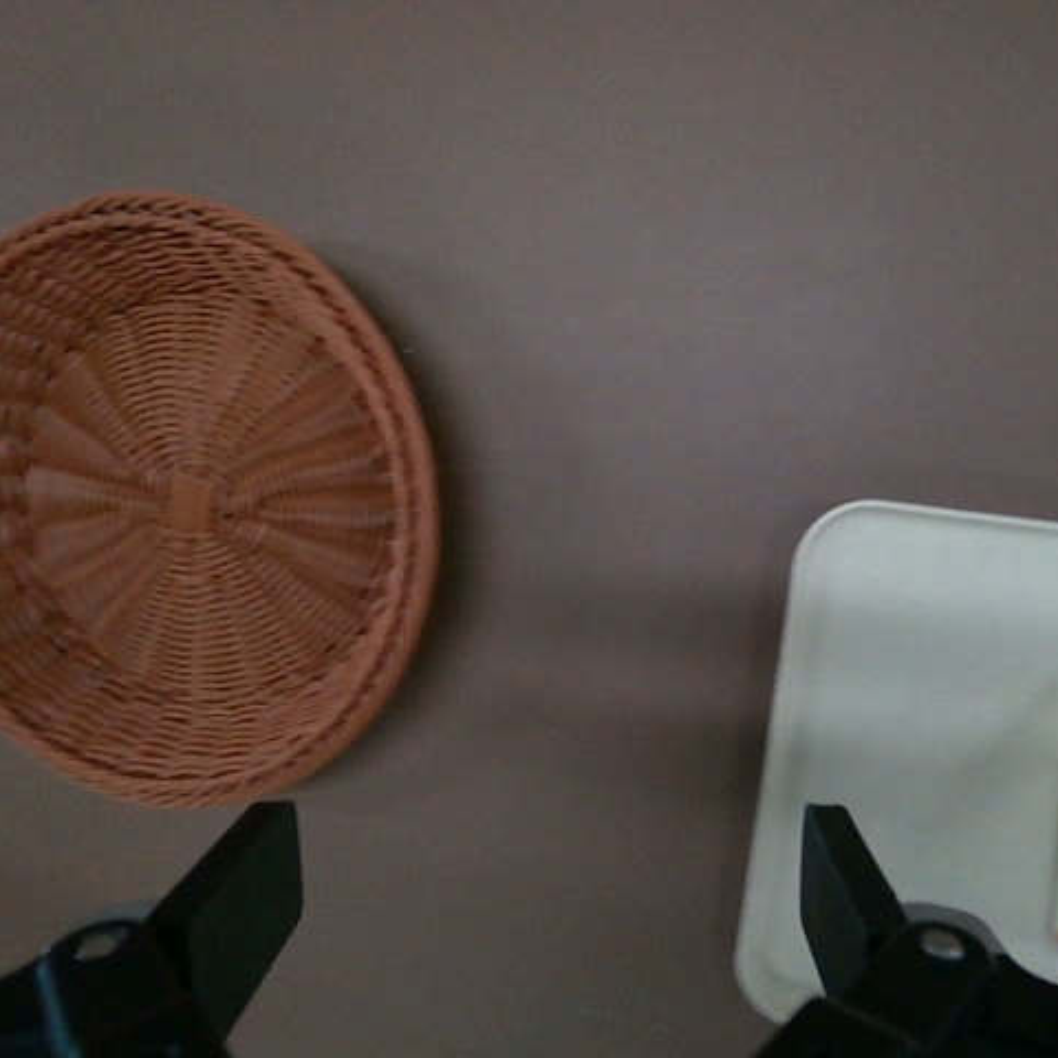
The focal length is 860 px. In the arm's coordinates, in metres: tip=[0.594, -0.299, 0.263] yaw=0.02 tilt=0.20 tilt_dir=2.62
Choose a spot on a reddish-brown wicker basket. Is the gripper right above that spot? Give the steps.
Reddish-brown wicker basket: at (164, 549)
Where the gripper would land: (682, 613)
Gap right in the image ≈ -0.275 m
Gap up in the image ≈ 0.030 m
Image right, in the arm's axes = (cos(yaw), sin(yaw)) = (cos(0.02), sin(0.02)) = (1.000, 0.020)
Image up, in the arm's axes = (-sin(yaw), cos(yaw)) = (-0.020, 1.000)
Move = gap right × image right + gap up × image up = -0.275 × (1.000, 0.020) + 0.030 × (-0.020, 1.000) = (-0.276, 0.024) m
Goal = tip + move = (0.594, -0.299) + (-0.276, 0.024) = (0.318, -0.275) m
Length of the move = √((-0.276)² + 0.024²) = 0.277 m
Lined up (within 0.02 m)? 0.277 ≥ 0.02, so no
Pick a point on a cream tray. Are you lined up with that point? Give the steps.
Cream tray: at (900, 662)
Where the gripper would land: (682, 613)
Gap right in the image ≈ 0.104 m
Gap up in the image ≈ -0.022 m
Image right, in the arm's axes = (cos(yaw), sin(yaw)) = (cos(0.02), sin(0.02)) = (1.000, 0.020)
Image up, in the arm's axes = (-sin(yaw), cos(yaw)) = (-0.020, 1.000)
Move = gap right × image right + gap up × image up = 0.104 × (1.000, 0.020) + (-0.022) × (-0.020, 1.000) = (0.104, -0.020) m
Goal = tip + move = (0.594, -0.299) + (0.104, -0.020) = (0.698, -0.319) m
Length of the move = √(0.104² + (-0.020)²) = 0.106 m
Lined up (within 0.02 m)? 0.106 ≥ 0.02, so no
